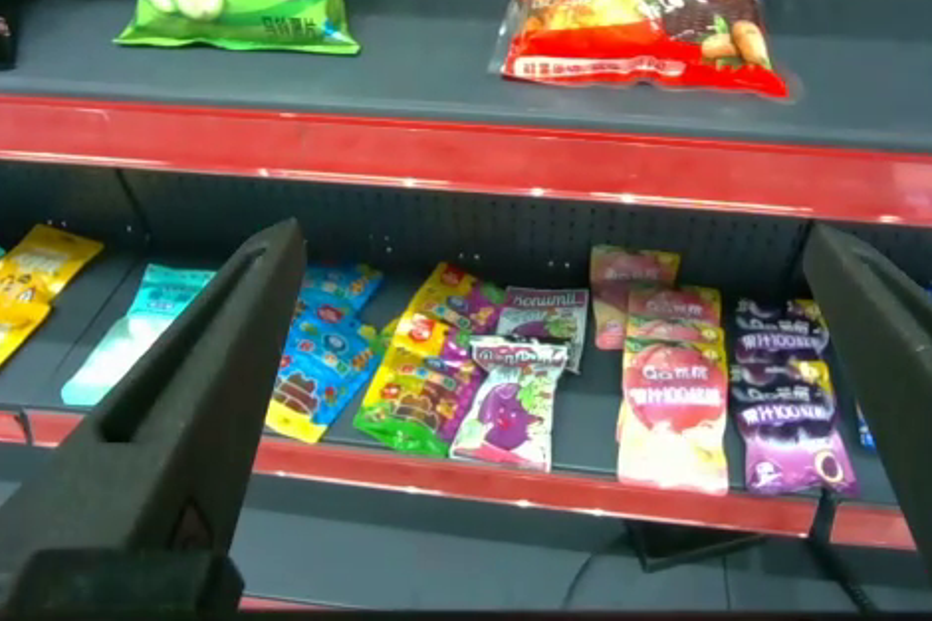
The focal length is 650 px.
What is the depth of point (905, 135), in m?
0.367
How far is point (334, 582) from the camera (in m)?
0.940
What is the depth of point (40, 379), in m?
0.750
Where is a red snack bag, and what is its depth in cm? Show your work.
Pixel: (633, 12)
Endpoints: (512, 1), (756, 1)
Apparent span = 756 - 512 = 244 px
Physical span: about 15.0 cm
Distance from the camera = focal length * physical span / apparent span = 650 * 15.0 / 244 = 40.0 cm
